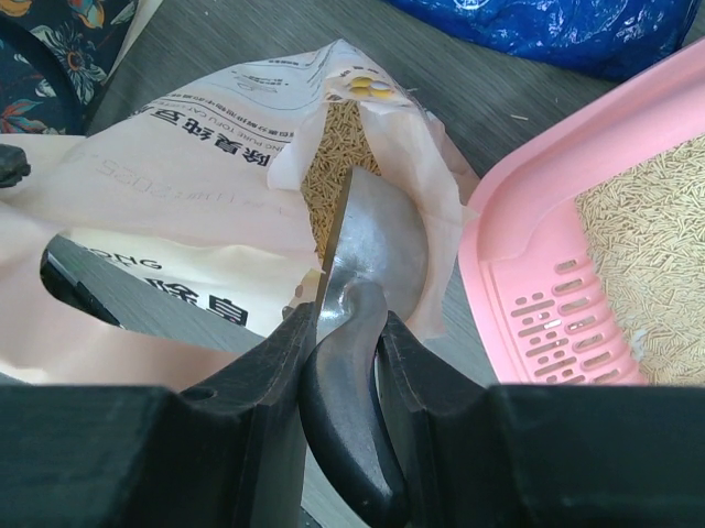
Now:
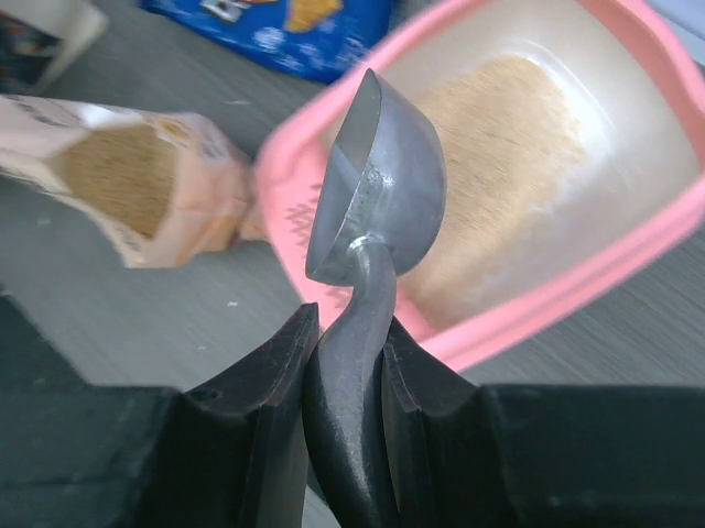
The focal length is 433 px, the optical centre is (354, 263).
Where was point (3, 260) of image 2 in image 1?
[115, 289]
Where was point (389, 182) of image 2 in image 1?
moved
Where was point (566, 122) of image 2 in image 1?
out of view
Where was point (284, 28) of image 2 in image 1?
out of view
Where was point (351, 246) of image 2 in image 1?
moved
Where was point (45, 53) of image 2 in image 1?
[119, 17]
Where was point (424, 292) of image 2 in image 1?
hidden
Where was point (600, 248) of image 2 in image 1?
out of view
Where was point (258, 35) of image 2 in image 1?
out of view
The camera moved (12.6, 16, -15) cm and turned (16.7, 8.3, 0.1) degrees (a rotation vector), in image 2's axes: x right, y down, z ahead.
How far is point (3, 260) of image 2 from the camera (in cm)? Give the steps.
Same point in image 1: (115, 289)
Lens distortion: small
With the camera's turn undone = (115, 289) rotated by (-16.7, -8.3, -0.1) degrees = (5, 433)
Shift in y = 433 - 260 = 173 px
Pixels from centre = 433 - 263 = 170 px
Depth = (focal length * move down - pixels from centre * move ahead) / shift = (433 * 16 - 170 * (-15)) / 173 = (6928 - (-2550)) / 173 = 9478 / 173 = 54.8 cm
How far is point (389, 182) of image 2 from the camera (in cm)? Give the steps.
Same point in image 1: it moved, so can't triangulate
Estimated depth: about 14.6 cm
